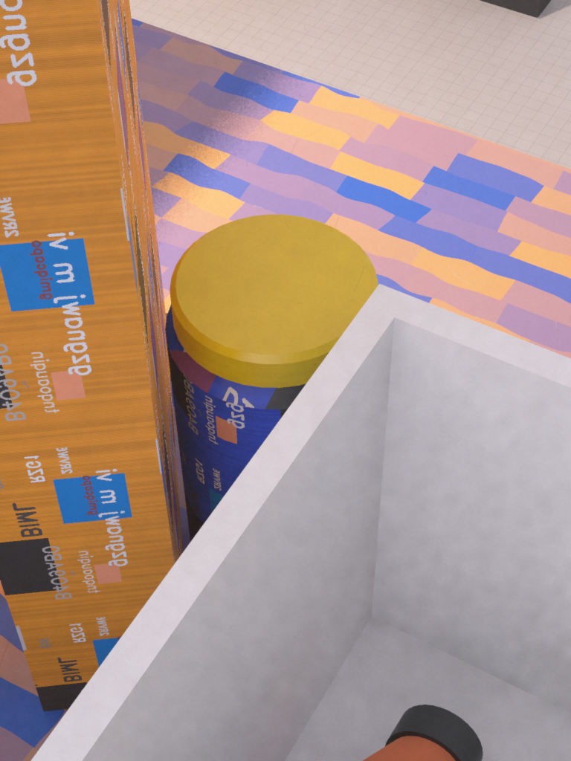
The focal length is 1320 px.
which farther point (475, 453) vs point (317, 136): point (317, 136)
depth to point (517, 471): 15.6 inches
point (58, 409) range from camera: 13.9 inches
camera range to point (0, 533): 15.5 inches
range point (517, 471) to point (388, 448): 1.8 inches
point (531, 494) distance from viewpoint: 15.7 inches
